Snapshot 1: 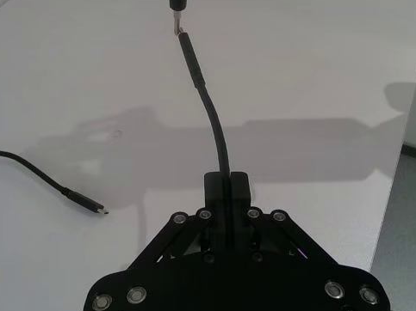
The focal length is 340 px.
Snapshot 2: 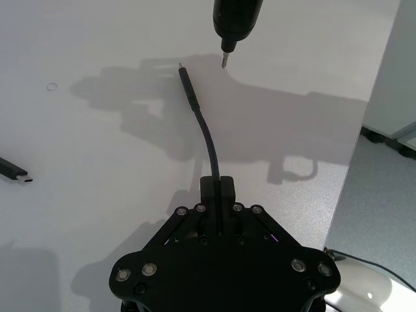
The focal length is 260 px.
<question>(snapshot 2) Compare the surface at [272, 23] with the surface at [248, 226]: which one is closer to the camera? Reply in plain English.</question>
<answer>Should be the surface at [248, 226].</answer>
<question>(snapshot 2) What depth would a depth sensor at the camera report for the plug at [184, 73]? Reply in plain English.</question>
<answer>I'd estimate 20.7 centimeters.</answer>
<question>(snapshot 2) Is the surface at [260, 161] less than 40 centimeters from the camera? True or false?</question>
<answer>true</answer>
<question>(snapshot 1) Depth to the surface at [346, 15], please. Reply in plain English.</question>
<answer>The depth is 39.3 centimeters.</answer>
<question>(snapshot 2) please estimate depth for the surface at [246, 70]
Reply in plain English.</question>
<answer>22.2 centimeters, roughly.</answer>
